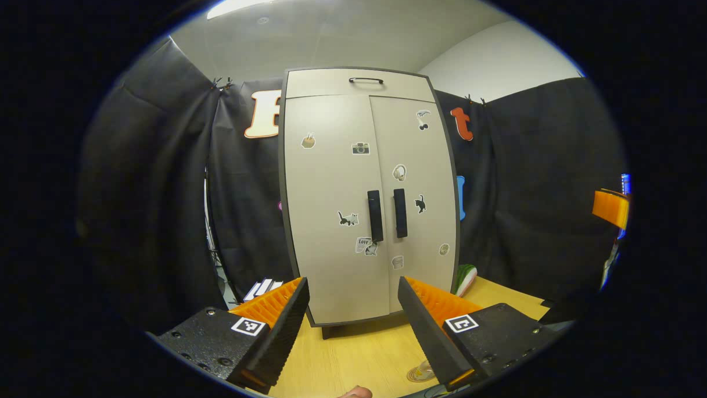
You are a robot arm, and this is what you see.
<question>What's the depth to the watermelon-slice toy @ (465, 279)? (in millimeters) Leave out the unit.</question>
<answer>633</answer>
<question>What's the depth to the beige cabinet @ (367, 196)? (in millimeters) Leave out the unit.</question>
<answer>470</answer>
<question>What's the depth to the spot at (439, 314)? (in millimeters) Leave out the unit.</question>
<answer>85</answer>
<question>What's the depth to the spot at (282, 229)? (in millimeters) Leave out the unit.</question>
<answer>804</answer>
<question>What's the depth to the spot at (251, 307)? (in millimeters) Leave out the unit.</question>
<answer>87</answer>
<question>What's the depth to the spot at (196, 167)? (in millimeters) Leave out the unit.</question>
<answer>600</answer>
